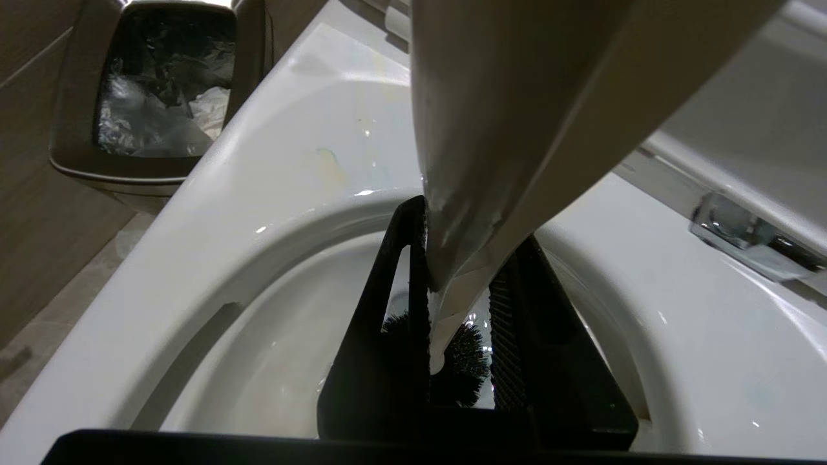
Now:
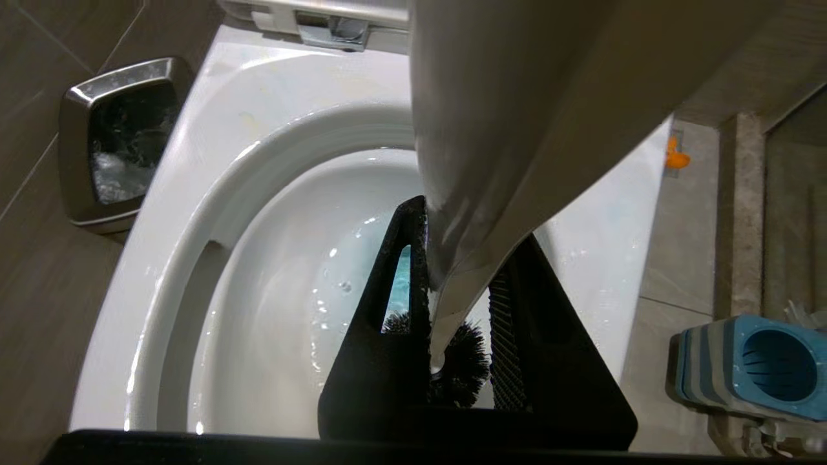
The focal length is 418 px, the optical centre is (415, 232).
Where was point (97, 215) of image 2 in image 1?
[93, 166]
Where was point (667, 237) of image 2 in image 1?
hidden
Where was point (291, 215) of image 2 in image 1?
[333, 277]
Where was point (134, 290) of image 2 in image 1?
[89, 369]
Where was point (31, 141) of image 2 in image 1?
[35, 27]
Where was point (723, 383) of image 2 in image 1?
out of view
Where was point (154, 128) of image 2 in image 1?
[196, 58]
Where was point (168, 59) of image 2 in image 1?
out of view
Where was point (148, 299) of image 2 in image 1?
[106, 391]
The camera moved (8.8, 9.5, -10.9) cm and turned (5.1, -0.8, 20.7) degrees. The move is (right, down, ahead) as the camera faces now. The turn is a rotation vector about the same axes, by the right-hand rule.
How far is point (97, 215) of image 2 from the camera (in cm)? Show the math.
Match in image 1: (93, 166)
Lens distortion: small
Corrected for the turn = (93, 166) rotated by (-5.1, 0.8, -20.7) degrees = (105, 319)
Disparity in y = 319 - 215 = 104 px
Pixels from centre = 319 - 232 = 87 px
Depth = (focal length · move down - pixels from centre · move ahead) / disparity = (418 · 9.5 - 87 · (-10.9)) / 104 = (3971 - (-948.3)) / 104 = 4919.3 / 104 = 47.3 cm
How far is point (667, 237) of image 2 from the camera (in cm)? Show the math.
Match in image 1: hidden, so can't triangulate
Depth by eye ≈ 70.5 cm
